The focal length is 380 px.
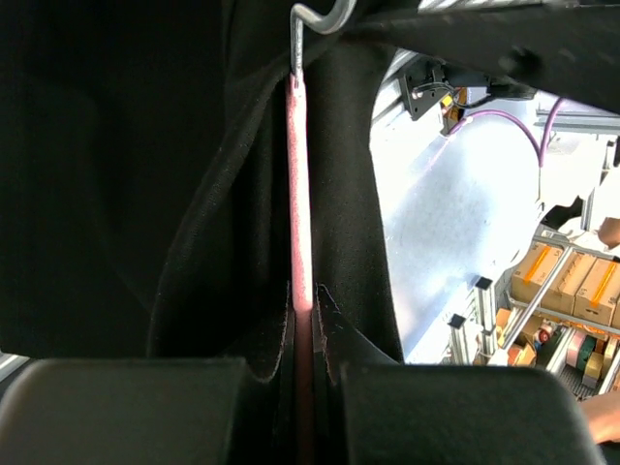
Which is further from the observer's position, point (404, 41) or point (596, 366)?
point (596, 366)

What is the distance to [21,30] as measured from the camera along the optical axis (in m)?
0.221

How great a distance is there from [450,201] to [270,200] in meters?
0.550

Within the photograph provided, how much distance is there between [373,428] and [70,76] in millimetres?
295

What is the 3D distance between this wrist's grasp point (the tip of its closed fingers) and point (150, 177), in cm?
16.6

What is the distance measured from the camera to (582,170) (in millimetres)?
875

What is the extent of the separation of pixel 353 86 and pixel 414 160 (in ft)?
1.294

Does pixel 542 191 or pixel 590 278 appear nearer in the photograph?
pixel 542 191

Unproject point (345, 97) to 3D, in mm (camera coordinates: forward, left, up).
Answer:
(146, -13, 54)

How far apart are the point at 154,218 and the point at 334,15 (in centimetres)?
19.3

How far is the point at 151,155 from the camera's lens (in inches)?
10.21

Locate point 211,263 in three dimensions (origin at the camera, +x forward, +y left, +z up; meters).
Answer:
(0.120, 0.032, -0.009)

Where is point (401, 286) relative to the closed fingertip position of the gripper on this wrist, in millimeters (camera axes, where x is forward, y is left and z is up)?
(439, -142, -59)

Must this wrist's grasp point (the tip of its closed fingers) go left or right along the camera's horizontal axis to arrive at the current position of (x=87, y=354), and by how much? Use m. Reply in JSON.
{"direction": "left", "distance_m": 0.018}

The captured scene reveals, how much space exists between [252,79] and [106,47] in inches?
7.30

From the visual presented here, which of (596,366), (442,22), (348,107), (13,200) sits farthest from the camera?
(596,366)

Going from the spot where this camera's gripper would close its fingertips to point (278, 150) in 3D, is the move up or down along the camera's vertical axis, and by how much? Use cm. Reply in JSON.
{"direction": "up", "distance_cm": 4.9}

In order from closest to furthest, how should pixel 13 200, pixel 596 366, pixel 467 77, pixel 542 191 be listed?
pixel 13 200 < pixel 467 77 < pixel 542 191 < pixel 596 366

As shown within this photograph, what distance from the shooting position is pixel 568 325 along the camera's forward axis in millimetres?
3664

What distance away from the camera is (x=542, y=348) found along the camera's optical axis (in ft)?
11.843

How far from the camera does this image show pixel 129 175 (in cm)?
26.0

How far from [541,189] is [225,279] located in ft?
3.293

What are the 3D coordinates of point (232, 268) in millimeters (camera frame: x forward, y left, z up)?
(128, 27, -11)

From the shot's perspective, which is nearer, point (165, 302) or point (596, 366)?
point (165, 302)

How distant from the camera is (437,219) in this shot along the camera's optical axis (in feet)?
1.993

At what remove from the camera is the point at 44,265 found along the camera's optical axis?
25.3cm

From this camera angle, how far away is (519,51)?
91mm
